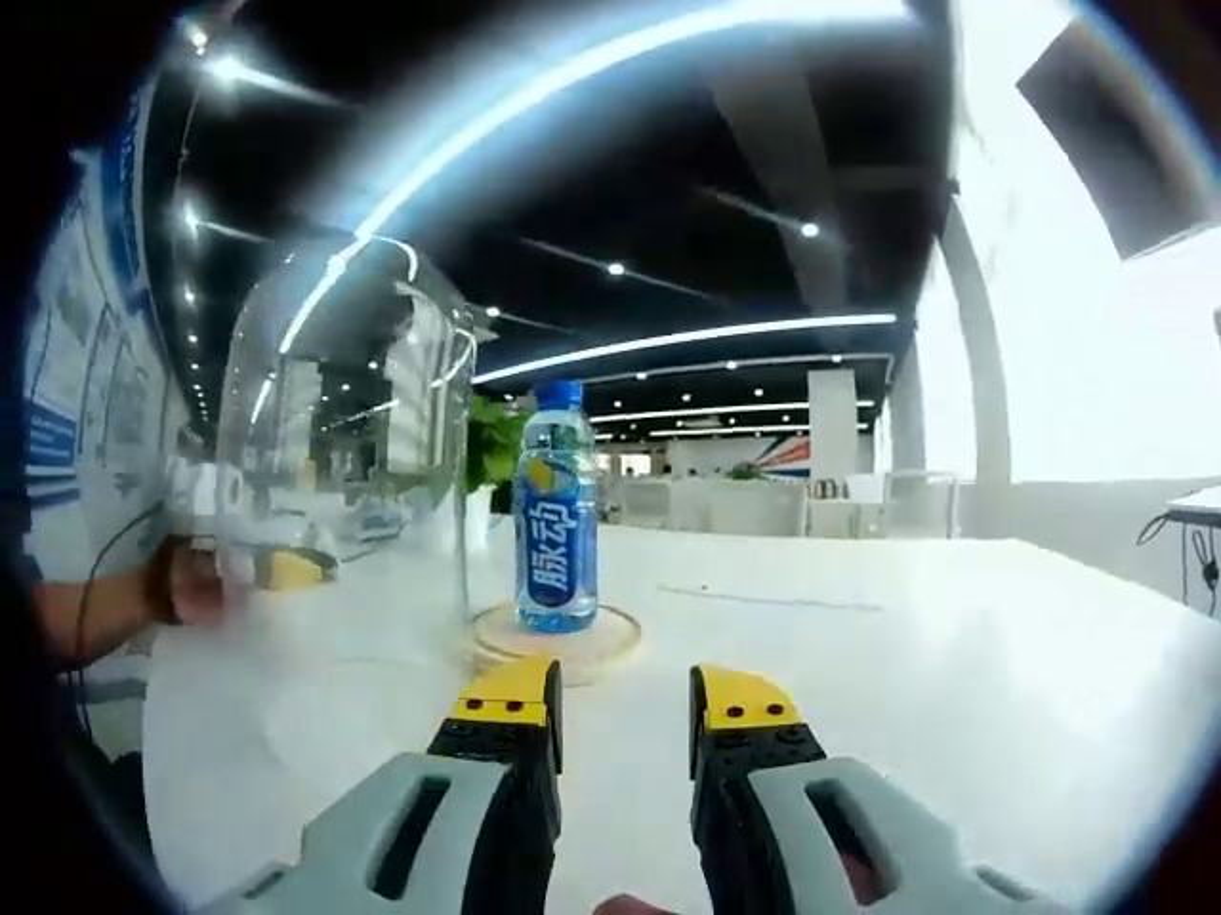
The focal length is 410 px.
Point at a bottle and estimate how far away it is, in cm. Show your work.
Location: (558, 467)
Opposite edges: (514, 507), (596, 507)
Span in the image = 596 - 514 = 82 px
True span ~ 6.7 cm
Depth = focal length * true span / span in the image = 410 * 6.7 / 82 = 33.5 cm
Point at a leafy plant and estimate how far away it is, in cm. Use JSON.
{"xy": [493, 429], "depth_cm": 65.6}
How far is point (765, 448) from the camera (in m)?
5.104
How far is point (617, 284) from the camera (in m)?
3.573
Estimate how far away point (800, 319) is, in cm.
385.9
